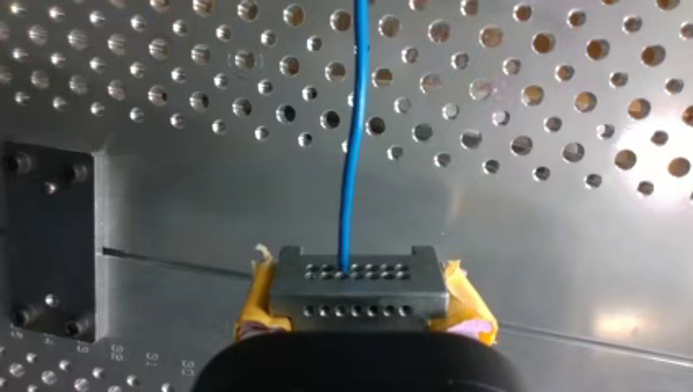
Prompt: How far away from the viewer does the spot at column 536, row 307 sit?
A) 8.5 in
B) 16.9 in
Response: A) 8.5 in

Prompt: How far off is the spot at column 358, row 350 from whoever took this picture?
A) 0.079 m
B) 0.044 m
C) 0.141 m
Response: A) 0.079 m

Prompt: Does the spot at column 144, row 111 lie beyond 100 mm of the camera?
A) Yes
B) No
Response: A) Yes

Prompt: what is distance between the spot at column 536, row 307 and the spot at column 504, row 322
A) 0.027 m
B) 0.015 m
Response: B) 0.015 m

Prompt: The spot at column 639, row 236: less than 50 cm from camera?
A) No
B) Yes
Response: B) Yes

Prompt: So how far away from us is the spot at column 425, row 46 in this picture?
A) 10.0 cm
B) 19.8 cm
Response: B) 19.8 cm

